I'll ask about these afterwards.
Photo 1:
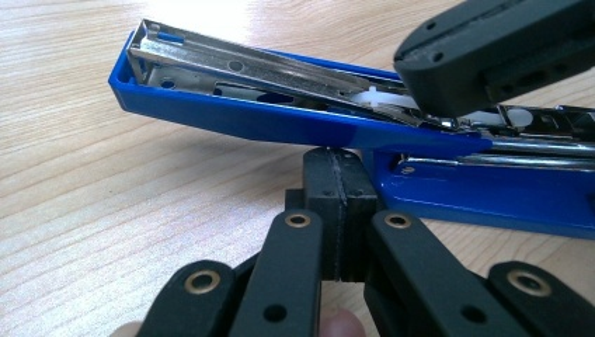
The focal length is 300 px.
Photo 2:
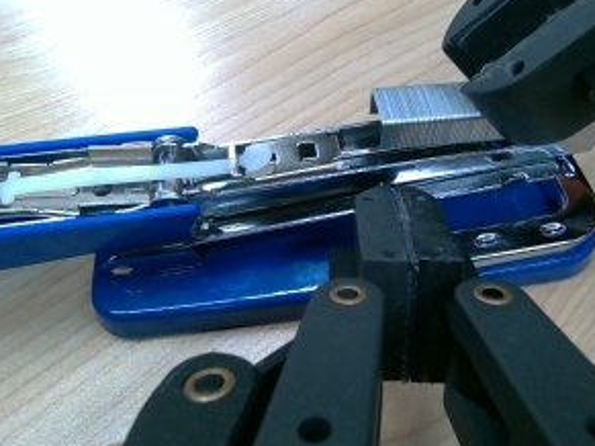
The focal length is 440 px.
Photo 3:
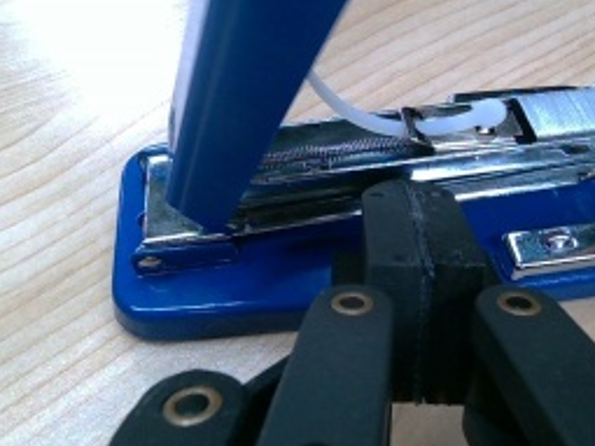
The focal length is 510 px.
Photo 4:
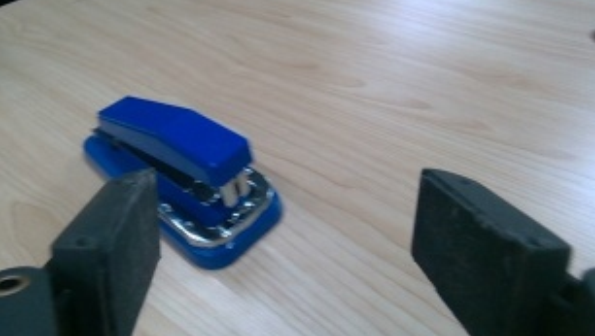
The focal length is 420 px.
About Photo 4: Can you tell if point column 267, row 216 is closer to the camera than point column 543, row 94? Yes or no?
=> yes
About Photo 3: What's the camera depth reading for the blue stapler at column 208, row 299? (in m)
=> 0.104
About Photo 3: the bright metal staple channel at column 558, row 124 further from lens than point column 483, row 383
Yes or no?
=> yes
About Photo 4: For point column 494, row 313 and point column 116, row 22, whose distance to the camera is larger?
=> point column 116, row 22
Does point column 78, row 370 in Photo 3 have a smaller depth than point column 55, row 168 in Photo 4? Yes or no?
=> yes
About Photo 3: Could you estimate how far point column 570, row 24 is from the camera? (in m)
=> 0.170
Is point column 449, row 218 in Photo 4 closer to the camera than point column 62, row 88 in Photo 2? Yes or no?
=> yes
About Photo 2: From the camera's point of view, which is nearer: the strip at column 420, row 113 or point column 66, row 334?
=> strip at column 420, row 113
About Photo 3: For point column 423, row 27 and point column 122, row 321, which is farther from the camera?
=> point column 423, row 27
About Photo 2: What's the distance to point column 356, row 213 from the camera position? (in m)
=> 0.077
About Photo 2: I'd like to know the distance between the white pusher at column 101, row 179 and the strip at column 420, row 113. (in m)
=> 0.069
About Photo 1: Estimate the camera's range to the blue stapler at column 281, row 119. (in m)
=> 0.079
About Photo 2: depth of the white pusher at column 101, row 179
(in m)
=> 0.098
